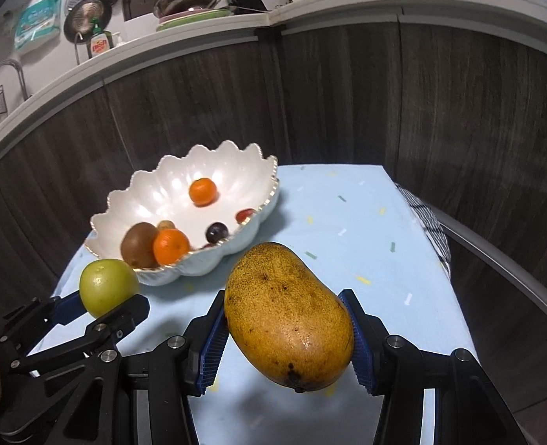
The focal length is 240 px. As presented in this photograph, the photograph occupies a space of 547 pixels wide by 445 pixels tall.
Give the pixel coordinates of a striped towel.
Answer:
(432, 227)

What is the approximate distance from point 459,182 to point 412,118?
0.126 meters

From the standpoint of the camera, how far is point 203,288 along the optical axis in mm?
252

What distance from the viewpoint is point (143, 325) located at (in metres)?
0.221

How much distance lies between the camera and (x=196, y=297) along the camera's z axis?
0.800ft

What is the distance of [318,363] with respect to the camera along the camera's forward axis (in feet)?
0.240

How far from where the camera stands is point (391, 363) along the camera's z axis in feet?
0.207

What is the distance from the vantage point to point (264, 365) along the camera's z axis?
78 millimetres

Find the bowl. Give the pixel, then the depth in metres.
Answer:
[152,192], 0.385 metres

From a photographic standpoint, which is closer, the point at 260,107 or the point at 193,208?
the point at 193,208

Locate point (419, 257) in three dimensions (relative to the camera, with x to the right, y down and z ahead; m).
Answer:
(0.157, 0.037, 0.225)

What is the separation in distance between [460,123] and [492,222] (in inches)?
6.13

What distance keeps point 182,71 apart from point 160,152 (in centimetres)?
20.5

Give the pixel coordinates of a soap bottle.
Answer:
[98,41]

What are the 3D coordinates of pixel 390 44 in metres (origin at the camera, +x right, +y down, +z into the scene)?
(0.181, -0.286, 0.274)

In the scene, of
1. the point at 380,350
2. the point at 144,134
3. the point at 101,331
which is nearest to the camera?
the point at 380,350

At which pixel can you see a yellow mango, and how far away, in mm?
[287, 316], 84 mm

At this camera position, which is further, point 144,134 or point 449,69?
point 144,134

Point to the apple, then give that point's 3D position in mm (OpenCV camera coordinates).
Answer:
(107, 281), at (-108, 36, 126)

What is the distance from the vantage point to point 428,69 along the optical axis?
24.5 centimetres

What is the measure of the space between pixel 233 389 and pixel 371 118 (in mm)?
459

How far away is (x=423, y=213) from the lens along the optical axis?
28.3cm
